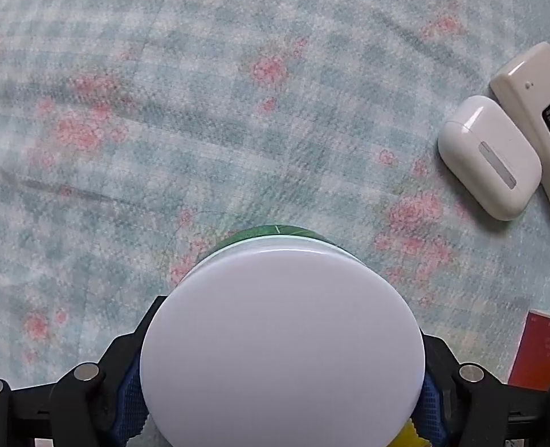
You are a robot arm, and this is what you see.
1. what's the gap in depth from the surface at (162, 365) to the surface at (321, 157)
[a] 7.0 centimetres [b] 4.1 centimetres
[a]
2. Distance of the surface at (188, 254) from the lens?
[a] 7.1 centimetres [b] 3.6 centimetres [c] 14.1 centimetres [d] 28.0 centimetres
[c]
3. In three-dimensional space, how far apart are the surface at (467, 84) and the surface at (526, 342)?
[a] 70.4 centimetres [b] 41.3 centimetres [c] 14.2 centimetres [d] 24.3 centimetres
[c]
